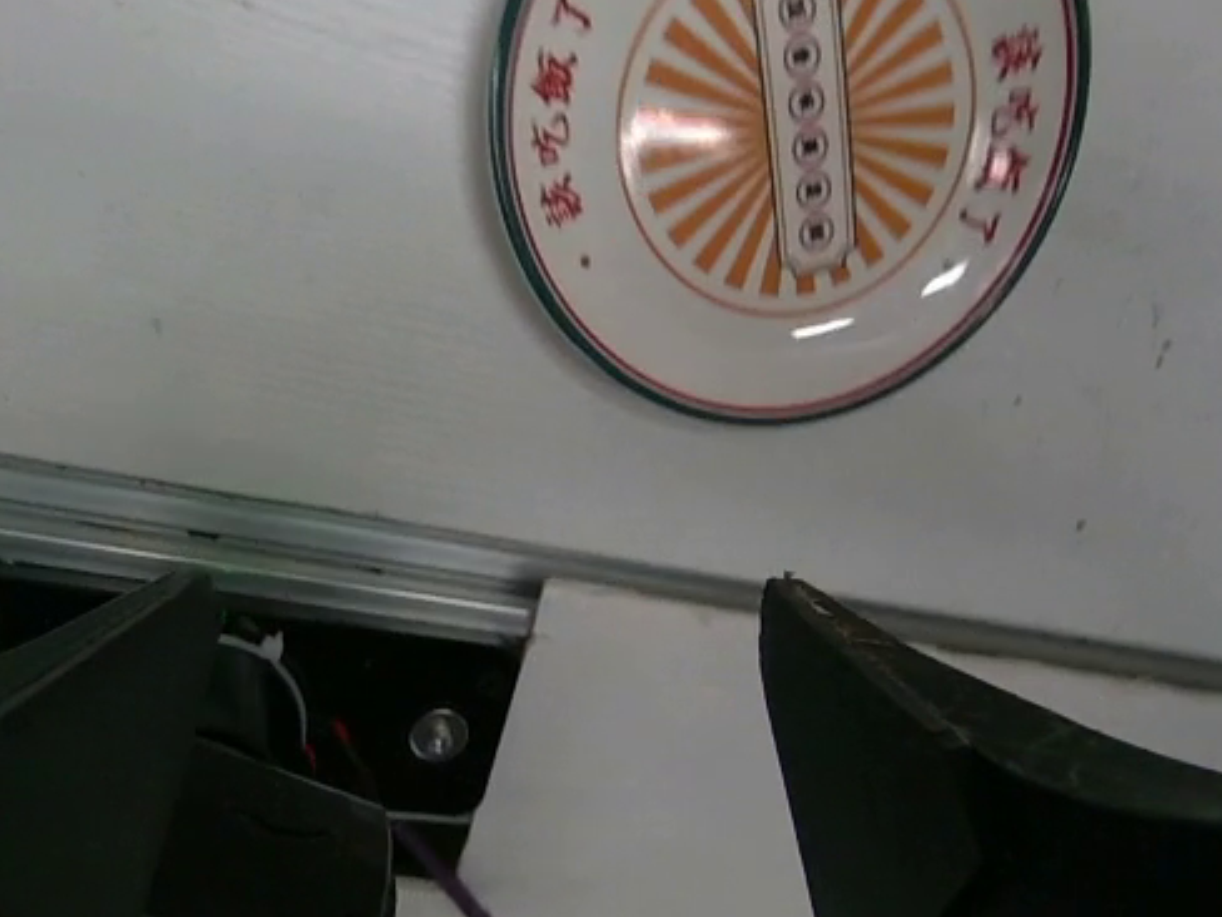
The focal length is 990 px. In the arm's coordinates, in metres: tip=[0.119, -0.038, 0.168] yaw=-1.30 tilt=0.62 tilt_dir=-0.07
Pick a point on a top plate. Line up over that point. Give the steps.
Top plate: pixel (790, 129)
Where the gripper would land: (383, 388)
Offset right in the picture ~ 0.123 m
Offset up in the picture ~ 0.075 m
Picture right, in the arm's axes = (cos(yaw), sin(yaw)) = (cos(-1.30), sin(-1.30)) = (0.267, -0.964)
Picture up, in the arm's axes = (-sin(yaw), cos(yaw)) = (0.964, 0.267)
Move = offset right * picture right + offset up * picture up = 0.123 * (0.267, -0.964) + 0.075 * (0.964, 0.267) = (0.105, -0.099) m
Goal = tip + move = (0.119, -0.038) + (0.105, -0.099) = (0.224, -0.137) m
Length of the move = sqrt(0.105**2 + (-0.099)**2) = 0.144 m
Lined up to begin with (within 0.02 m)? 0.144 >= 0.02, so no
